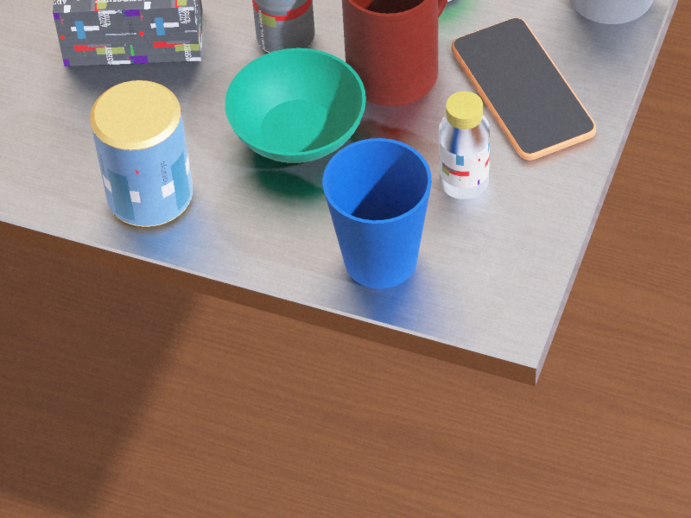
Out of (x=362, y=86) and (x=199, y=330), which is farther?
(x=199, y=330)

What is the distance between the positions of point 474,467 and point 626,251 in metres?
0.35

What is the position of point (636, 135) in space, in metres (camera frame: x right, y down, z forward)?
(0.365, -0.156, 2.696)

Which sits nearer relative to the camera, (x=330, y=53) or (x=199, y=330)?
(x=330, y=53)

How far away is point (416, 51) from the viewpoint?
1.83 meters

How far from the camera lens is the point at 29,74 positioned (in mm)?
1922

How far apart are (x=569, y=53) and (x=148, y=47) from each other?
0.38m

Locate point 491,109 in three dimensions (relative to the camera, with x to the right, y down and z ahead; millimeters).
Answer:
(127, -130, 1867)

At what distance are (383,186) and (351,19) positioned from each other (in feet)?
0.51

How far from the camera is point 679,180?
8.697 ft

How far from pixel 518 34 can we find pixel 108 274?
2.765 ft

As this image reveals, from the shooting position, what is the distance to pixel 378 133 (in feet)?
6.12

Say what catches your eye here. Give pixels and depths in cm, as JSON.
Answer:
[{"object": "can", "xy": [142, 153], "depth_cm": 173.1}, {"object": "cup", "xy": [378, 194], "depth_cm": 176.6}]

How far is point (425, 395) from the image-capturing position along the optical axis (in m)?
2.48

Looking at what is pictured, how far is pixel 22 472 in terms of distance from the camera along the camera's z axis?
243.7 cm

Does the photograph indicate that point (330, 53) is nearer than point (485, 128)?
No

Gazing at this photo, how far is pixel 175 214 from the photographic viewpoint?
5.937ft

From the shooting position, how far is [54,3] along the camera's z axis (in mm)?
1875
